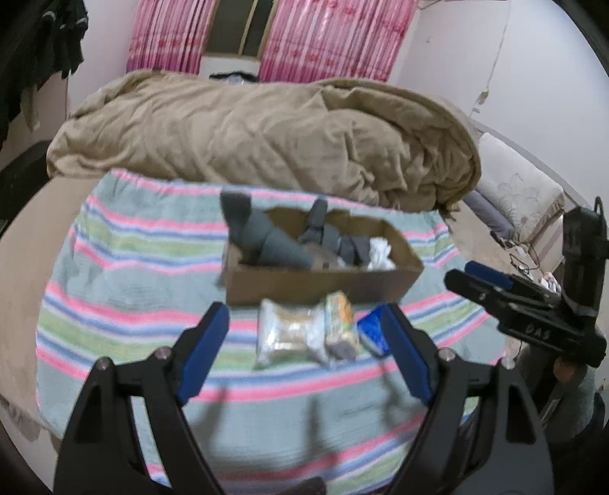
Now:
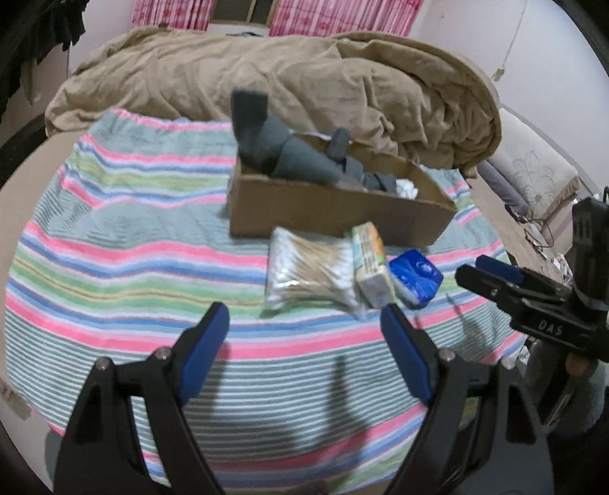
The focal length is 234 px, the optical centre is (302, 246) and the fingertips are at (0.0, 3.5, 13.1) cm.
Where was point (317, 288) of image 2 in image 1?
[295, 349]
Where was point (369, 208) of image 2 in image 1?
[340, 280]
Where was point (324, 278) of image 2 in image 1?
[300, 342]
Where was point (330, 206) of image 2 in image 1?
[306, 282]
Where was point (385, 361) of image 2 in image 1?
[353, 401]
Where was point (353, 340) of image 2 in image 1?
[326, 386]
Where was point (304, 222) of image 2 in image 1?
[286, 294]
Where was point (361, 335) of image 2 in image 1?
[332, 381]
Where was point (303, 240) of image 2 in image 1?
[284, 312]
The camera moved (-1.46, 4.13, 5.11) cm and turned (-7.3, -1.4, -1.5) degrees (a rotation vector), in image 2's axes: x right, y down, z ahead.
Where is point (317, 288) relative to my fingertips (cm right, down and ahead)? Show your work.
In image 1: (295, 349)
Lens distortion: too large to triangulate
Depth by eye: about 17.5 cm
Right of the camera = (x - centre x) * depth / focal length = (317 - 302) * 17.5 / 234 = 1.1 cm
Down from the camera = (y - centre y) * depth / focal length = (288 - 246) * 17.5 / 234 = 3.1 cm
From the fingertips = (right, down, depth) - fingertips = (1.1, 3.1, 17.5) - (0.0, 3.5, 13.1) = (1.1, -0.4, 4.4) cm
Between the fingers? no
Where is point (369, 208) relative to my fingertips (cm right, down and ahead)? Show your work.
In image 1: (340, 280)
Lens distortion: small
Corrected for the turn = (340, 280) rotated by (7.3, 1.4, 1.5) degrees = (345, 251)
Disparity in y = 251 - 208 = 43 px
Pixels from centre = 251 - 246 = 5 px
Depth = (focal length * move down - pixels from centre * move ahead) / disparity = (234 * 4.13 - 5 * 5.11) / 43 = (966.42 - 25.55) / 43 = 940.87 / 43 = 21.9 cm
Right of the camera: about 6.5 cm
Down from the camera: about -3.7 cm
From the fingertips = (right, down, depth) - fingertips = (6.5, -3.7, 21.9) - (0.0, 3.5, 13.1) = (6.5, -7.2, 8.8) cm
Between the fingers? no
